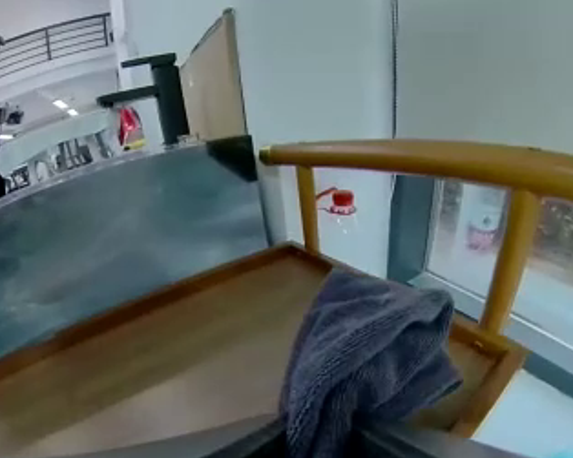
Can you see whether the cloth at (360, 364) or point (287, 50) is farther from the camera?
point (287, 50)
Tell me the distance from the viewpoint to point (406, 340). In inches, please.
3.7 inches
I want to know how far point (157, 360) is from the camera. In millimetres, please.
208 millimetres
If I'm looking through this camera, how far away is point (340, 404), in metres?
0.081 metres
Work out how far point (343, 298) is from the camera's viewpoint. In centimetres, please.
11.3 centimetres
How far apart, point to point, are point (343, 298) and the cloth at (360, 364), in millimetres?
32 millimetres
